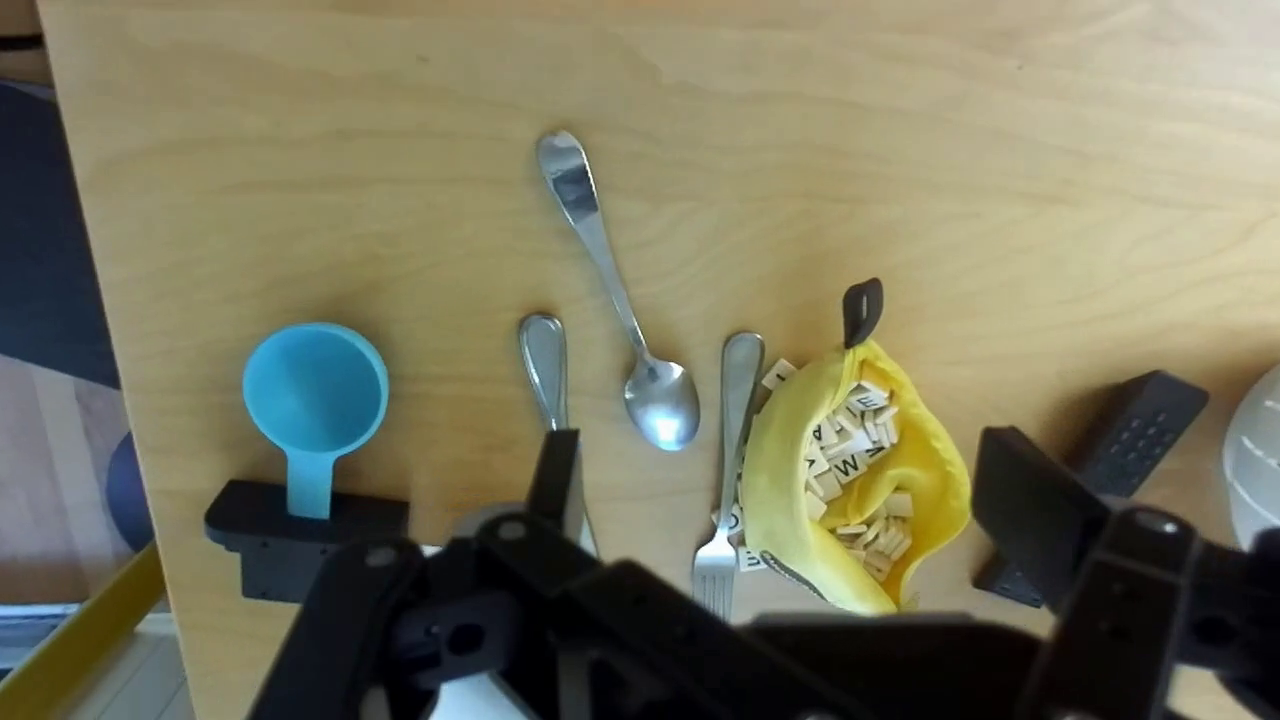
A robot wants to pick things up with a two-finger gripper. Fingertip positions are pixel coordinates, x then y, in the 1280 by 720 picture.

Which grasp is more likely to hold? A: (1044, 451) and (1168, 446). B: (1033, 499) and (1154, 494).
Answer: A

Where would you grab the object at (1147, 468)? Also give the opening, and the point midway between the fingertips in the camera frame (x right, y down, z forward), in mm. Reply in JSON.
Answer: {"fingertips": [[1077, 478], [1150, 355]], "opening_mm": 88, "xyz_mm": [292, 34, 459]}

